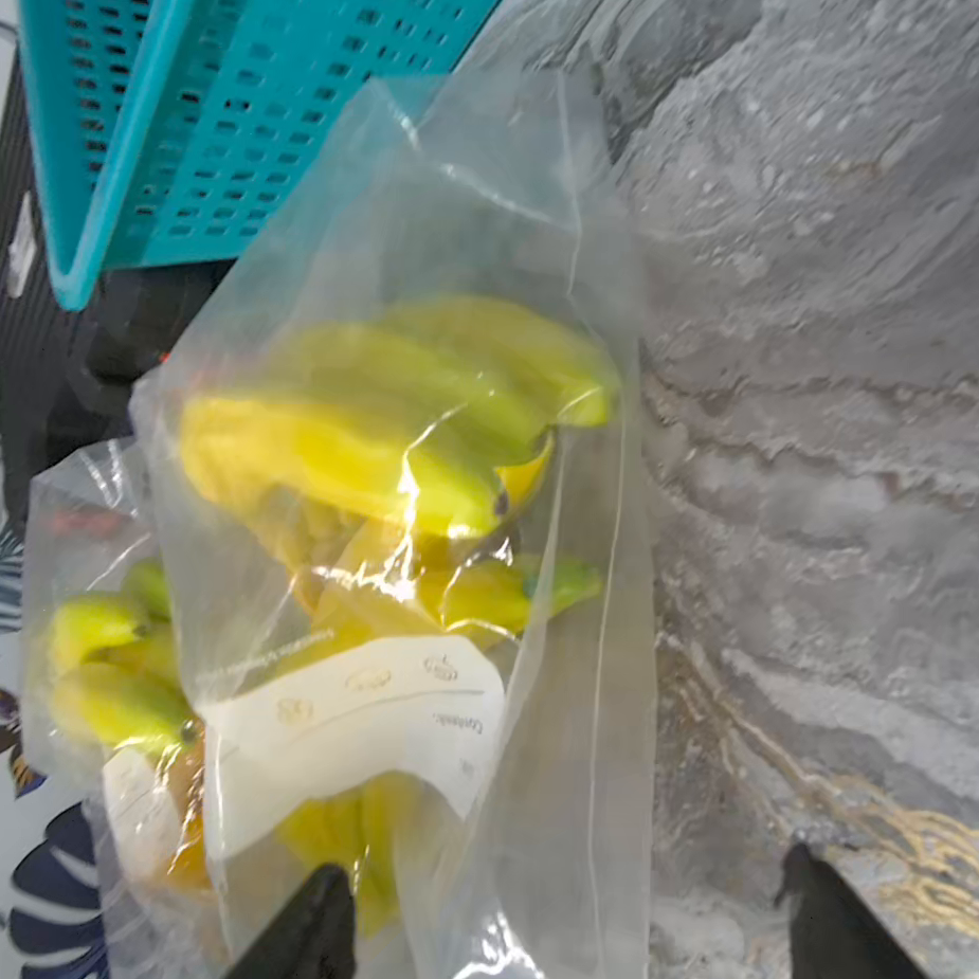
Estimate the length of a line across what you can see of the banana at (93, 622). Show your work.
Real size ≈ 5.6 cm
Endpoints: (47, 643), (138, 603)
Apparent size = √((138 − 47)² + (643 − 603)²) = 99 px
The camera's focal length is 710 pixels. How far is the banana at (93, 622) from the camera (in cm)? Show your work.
Depth = focal length × real size / apparent size = 710 × 5.6 / 99 = 40.2 cm
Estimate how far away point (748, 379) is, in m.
0.191
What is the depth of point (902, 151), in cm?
16.3
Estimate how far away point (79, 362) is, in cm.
37.4
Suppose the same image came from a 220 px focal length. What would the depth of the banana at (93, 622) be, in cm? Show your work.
Depth = focal length × real size / apparent size = 220 × 5.6 / 99 = 12.4 cm
